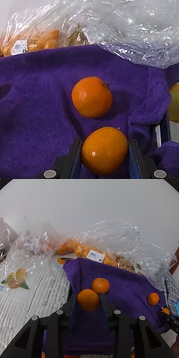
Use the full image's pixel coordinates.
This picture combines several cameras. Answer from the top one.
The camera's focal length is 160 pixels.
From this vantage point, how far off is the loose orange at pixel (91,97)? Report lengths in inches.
About 5.9 inches.
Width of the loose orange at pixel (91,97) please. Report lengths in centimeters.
About 3.8 centimeters.
